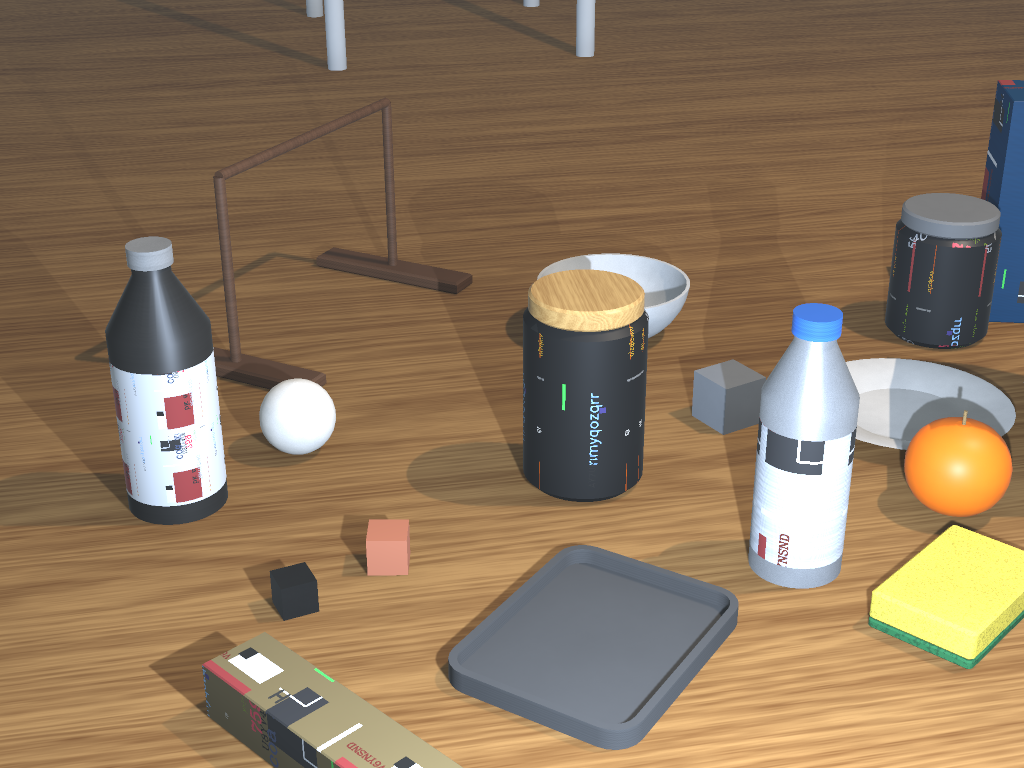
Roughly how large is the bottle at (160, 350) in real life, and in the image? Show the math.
Real size ≈ 20.0 cm
Endpoints: (146, 237), (182, 523)
Size in pixels = √((182 - 146)² + (523 - 237)²) = 288 px
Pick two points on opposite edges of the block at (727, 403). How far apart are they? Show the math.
Real size ≈ 6.0 cm
Endpoints: (725, 433), (731, 360)
Size in pixels = √((731 - 725)² + (433 - 360)²) = 73 px
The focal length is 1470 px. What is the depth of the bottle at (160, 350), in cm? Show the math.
Depth = focal length × real size / size in pixels = 1470 × 20.0 / 288 = 102.1 cm
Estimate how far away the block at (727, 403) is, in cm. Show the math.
Depth = focal length × real size / size in pixels = 1470 × 6.0 / 73 = 120.8 cm
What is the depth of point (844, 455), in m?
0.911
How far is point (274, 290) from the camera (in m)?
1.404
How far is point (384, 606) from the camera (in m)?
0.930
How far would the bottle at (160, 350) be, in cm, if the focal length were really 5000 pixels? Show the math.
Depth = focal length × real size / size in pixels = 5000 × 20.0 / 288 = 347.2 cm
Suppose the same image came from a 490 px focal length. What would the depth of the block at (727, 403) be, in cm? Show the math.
Depth = focal length × real size / size in pixels = 490 × 6.0 / 73 = 40.3 cm
